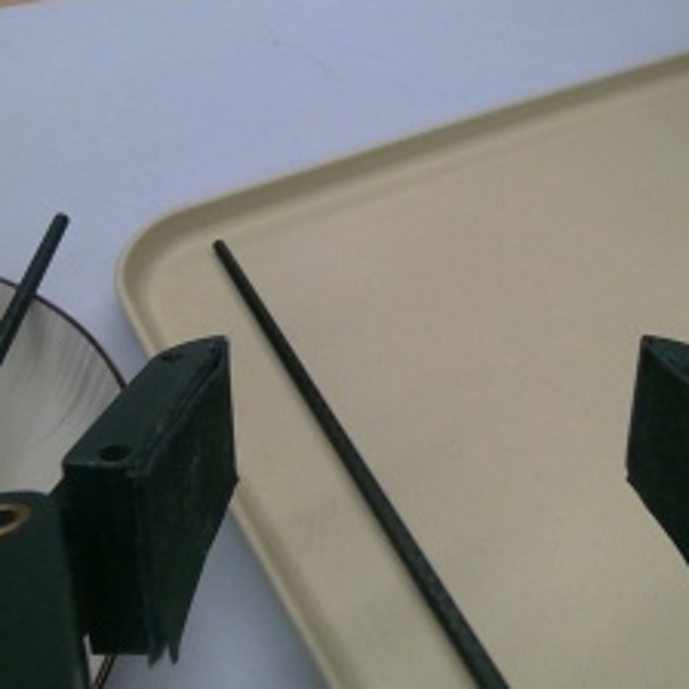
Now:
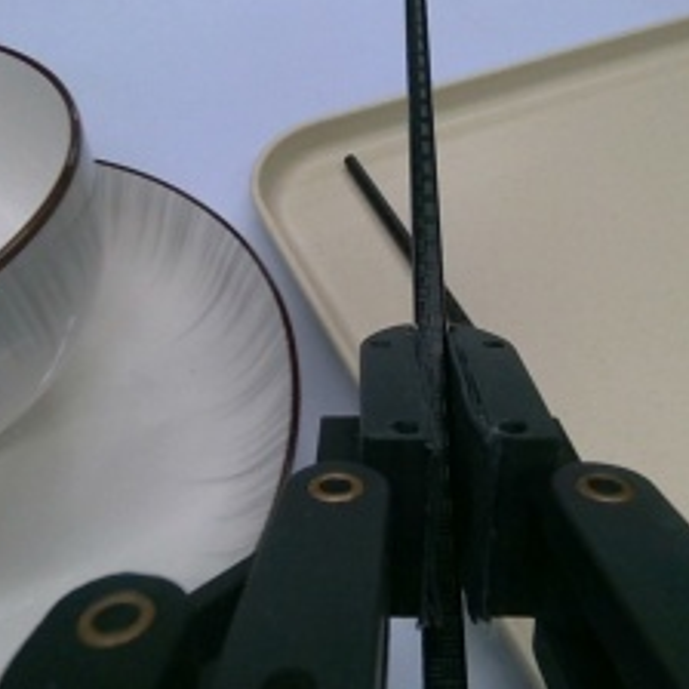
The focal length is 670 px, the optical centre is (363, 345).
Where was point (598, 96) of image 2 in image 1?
[459, 173]
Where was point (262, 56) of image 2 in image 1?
[135, 137]
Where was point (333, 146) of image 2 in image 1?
[202, 231]
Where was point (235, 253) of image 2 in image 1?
[91, 355]
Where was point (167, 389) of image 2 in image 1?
hidden
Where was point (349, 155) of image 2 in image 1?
[217, 240]
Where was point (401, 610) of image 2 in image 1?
on the gripper
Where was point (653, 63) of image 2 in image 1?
[510, 138]
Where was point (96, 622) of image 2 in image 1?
on the gripper
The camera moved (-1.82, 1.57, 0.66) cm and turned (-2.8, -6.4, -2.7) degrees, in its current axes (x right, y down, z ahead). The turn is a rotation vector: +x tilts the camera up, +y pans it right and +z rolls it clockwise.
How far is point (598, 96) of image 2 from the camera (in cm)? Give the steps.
Match in image 1: (459, 173)
Lens distortion: small
Corrected for the turn = (459, 173) rotated by (2.8, 6.4, 2.7) degrees = (548, 140)
Parallax in x = 548 − 598 = -50 px
Pixels from centre = 548 − 363 = 185 px
Depth = (focal length × move right − pixels from centre × move ahead) / parallax = (670 × (-1.82) − 185 × 0.66) / (-50) = (-1219.4 − 122.1) / (-50) = -1341.5 / (-50) = 26.8 cm
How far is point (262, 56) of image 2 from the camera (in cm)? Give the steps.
Match in image 1: (135, 137)
Lens distortion: small
Corrected for the turn = (135, 137) rotated by (2.8, 6.4, 2.7) degrees = (223, 99)
Parallax in y = 99 − 56 = 43 px
Pixels from centre = 99 − 345 = -246 px
Depth = (focal length × move down − pixels from centre × move ahead) / parallax = (670 × 1.57 − (-246) × 0.66) / 43 = (1051.9 − (-162.36)) / 43 = 1214.26 / 43 = 28.2 cm
